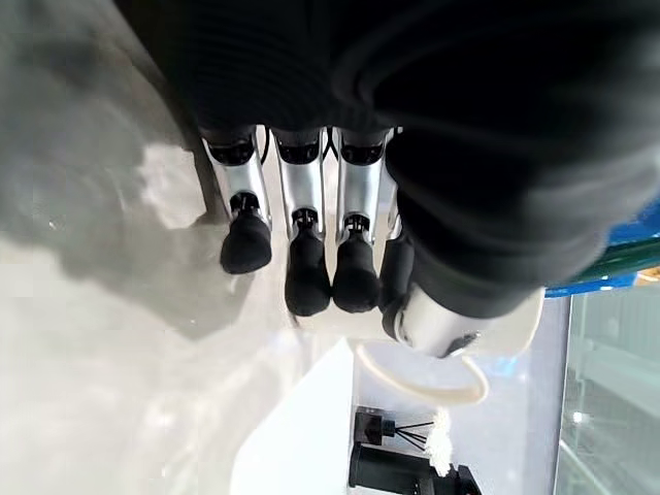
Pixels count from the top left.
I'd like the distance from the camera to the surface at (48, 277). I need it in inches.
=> ~3.0 inches.
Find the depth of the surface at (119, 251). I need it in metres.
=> ~0.091 metres.
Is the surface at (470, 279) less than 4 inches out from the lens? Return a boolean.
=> True
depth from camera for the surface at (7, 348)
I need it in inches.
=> ~2.7 inches.
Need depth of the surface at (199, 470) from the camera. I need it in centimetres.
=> ~12.8 centimetres.
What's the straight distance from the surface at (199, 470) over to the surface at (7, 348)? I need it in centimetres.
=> ~8.9 centimetres.
